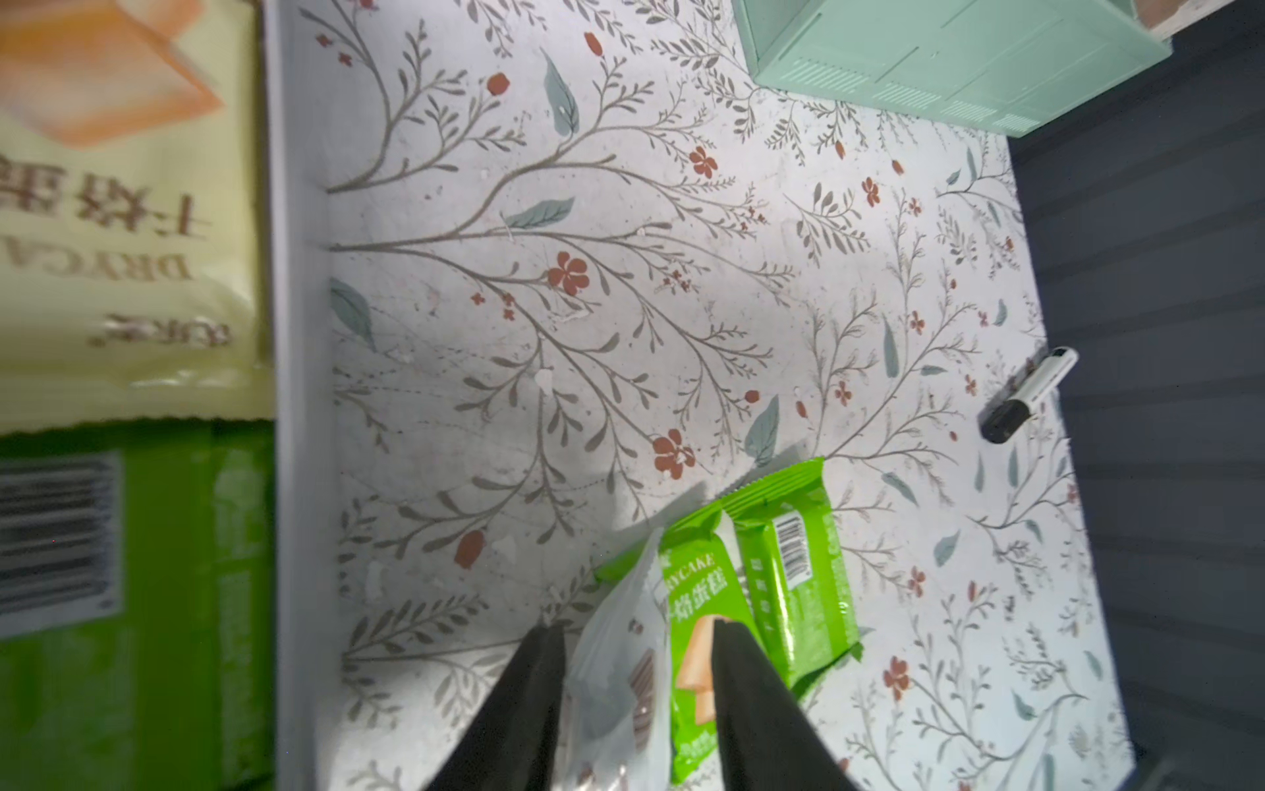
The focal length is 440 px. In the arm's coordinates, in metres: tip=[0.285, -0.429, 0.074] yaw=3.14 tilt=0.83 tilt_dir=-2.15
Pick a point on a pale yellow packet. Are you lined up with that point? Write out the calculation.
Pale yellow packet: pixel (134, 308)
Going straight down, the gripper lands at: (542, 595)
Gap right in the picture ≈ -0.086 m
Gap up in the picture ≈ 0.057 m
Picture right, in the arm's axes = (cos(yaw), sin(yaw)) = (cos(3.14), sin(3.14)) = (-1.000, 0.002)
Picture up, in the arm's axes = (-sin(yaw), cos(yaw)) = (-0.002, -1.000)
Move = gap right · picture right + gap up · picture up = -0.086 · (-1.000, 0.002) + 0.057 · (-0.002, -1.000) = (0.086, -0.057) m
Target = tip + move = (0.285, -0.429) + (0.086, -0.057) = (0.371, -0.486) m
Distance to move = √(0.086² + (-0.057)²) = 0.103 m
Lined up (within 0.02 m)? 0.103 ≥ 0.02, so no
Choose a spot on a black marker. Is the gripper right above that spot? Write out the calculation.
Black marker: pixel (1016, 410)
Going straight down, the gripper lands at: (542, 595)
Gap right in the picture ≈ 0.311 m
Gap up in the picture ≈ 0.077 m
Picture right, in the arm's axes = (cos(yaw), sin(yaw)) = (cos(3.14), sin(3.14)) = (-1.000, 0.002)
Picture up, in the arm's axes = (-sin(yaw), cos(yaw)) = (-0.002, -1.000)
Move = gap right · picture right + gap up · picture up = 0.311 · (-1.000, 0.002) + 0.077 · (-0.002, -1.000) = (-0.311, -0.076) m
Target = tip + move = (0.285, -0.429) + (-0.311, -0.076) = (-0.026, -0.505) m
Distance to move = √((-0.311)² + (-0.076)²) = 0.320 m
Lined up (within 0.02 m)? 0.320 ≥ 0.02, so no
